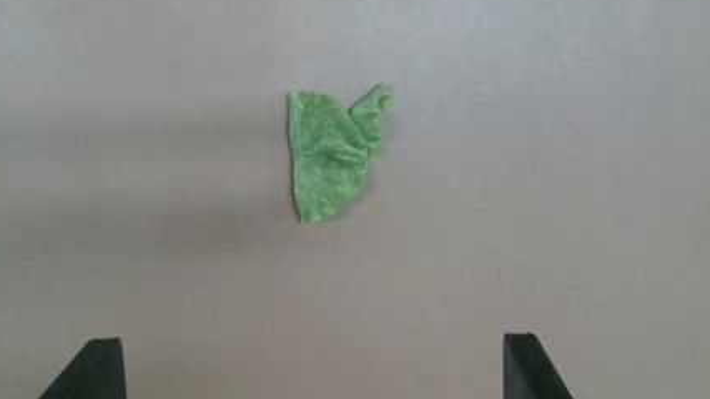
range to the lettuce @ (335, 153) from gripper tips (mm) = 408
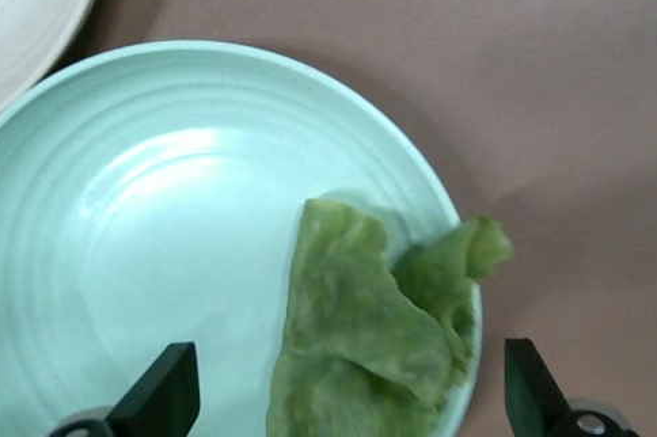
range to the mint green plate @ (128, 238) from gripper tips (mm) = 104
